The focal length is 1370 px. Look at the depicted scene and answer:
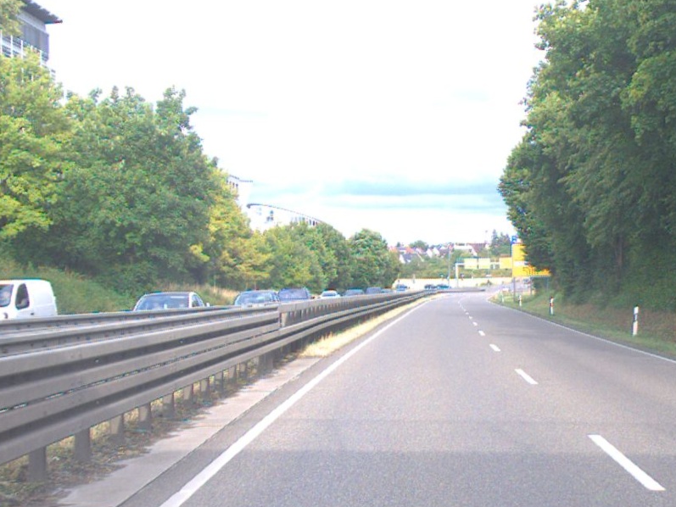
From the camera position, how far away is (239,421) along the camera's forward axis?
1573 cm

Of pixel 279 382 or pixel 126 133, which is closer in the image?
pixel 279 382

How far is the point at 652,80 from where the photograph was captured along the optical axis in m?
35.4

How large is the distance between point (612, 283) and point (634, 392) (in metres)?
59.2

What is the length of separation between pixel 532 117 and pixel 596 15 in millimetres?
29483

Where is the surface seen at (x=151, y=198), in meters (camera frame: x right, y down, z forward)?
(-9.81, -2.74, 73.71)

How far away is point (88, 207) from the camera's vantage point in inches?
2994

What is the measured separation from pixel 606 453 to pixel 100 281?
65472 millimetres

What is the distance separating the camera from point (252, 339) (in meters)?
20.8

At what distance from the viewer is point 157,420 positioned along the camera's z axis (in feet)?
49.8

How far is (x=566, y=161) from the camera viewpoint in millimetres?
74340

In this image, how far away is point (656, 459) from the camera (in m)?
12.1

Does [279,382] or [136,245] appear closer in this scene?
[279,382]

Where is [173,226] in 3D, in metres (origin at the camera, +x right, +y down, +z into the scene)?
(-8.78, -1.34, 74.58)

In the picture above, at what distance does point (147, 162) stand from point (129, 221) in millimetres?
4295

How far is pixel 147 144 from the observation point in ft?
248

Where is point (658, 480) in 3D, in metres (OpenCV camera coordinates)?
(2.56, 1.73, 10.75)

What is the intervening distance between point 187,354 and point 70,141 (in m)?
64.9

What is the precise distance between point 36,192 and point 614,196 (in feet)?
105

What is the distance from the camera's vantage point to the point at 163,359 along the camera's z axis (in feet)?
44.8
